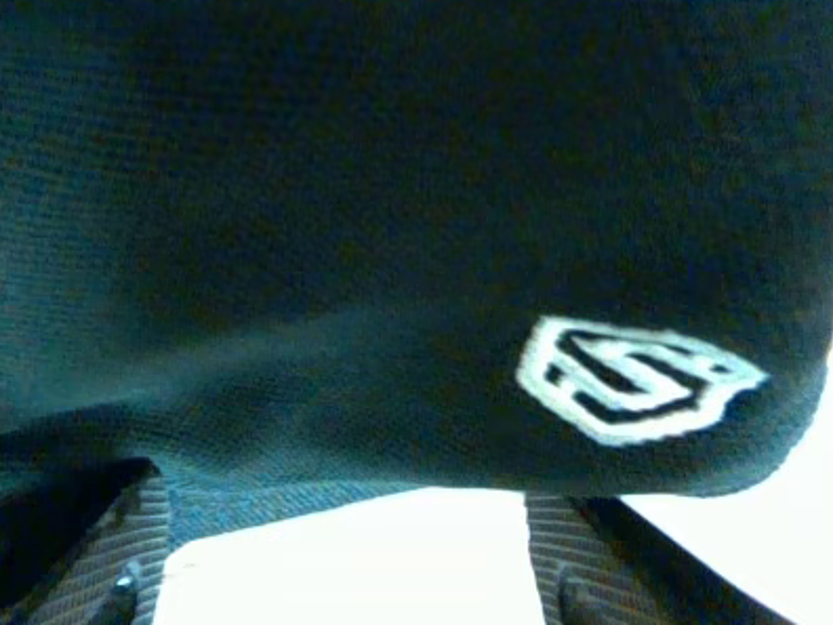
<question>Sideways, where's the logo compared to the fingertips, in cm? A rough figure will do.</question>
<answer>right by 3 cm</answer>
<question>The black fabric at column 171, row 148: lateral and vertical shift needed to align the TCP, in cm? A rough figure will do.</question>
<answer>left by 2 cm and up by 5 cm</answer>
<question>Before grasping, in my camera's picture, do I need to go up or down to point straight at the logo?</question>
<answer>up</answer>
